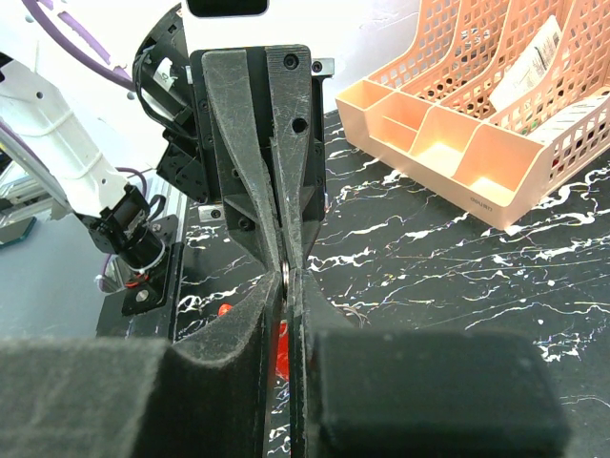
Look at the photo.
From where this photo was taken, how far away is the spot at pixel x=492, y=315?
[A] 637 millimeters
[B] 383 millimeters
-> B
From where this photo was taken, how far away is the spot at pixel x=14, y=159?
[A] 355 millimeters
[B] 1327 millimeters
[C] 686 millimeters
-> C
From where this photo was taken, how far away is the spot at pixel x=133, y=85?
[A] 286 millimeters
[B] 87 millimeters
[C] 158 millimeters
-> A
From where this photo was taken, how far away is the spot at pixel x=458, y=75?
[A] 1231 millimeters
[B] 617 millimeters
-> B
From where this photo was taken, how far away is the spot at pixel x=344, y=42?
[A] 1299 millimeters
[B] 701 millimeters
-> B
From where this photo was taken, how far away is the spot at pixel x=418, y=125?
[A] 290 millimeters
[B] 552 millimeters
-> B
